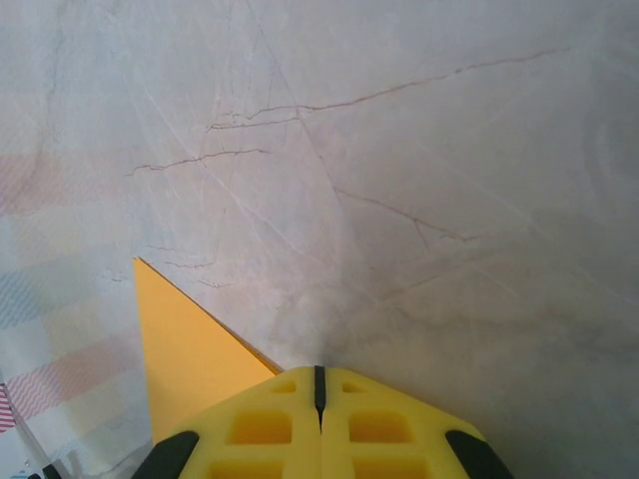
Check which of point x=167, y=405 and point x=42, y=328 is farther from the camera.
point x=42, y=328
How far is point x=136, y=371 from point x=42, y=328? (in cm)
17.1
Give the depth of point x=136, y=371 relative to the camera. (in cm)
18.3
